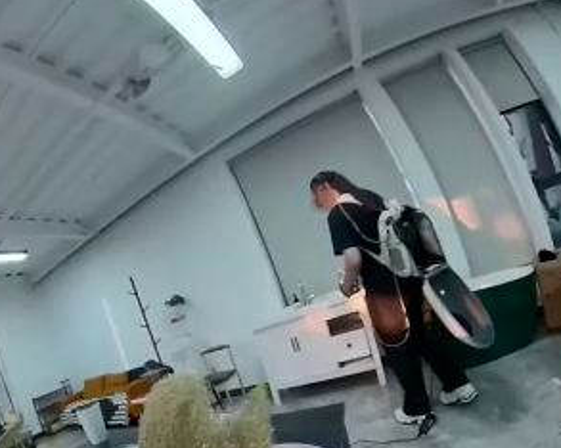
Which one is less deep in the scene, the point at (297, 403) or the point at (374, 119)?
Answer: the point at (297, 403)
What is the Euclidean distance between the point at (106, 136) and the point at (301, 182)? (in meters)
Answer: 2.0 meters
Range to the point at (175, 355)? (in meters)
Answer: 2.8 meters
Is the point at (161, 247) nearer than 6 meters to the camera or not? Yes or no?
Answer: yes
For the point at (106, 136) and the point at (157, 291), whose distance to the camera is larger?
Answer: the point at (157, 291)
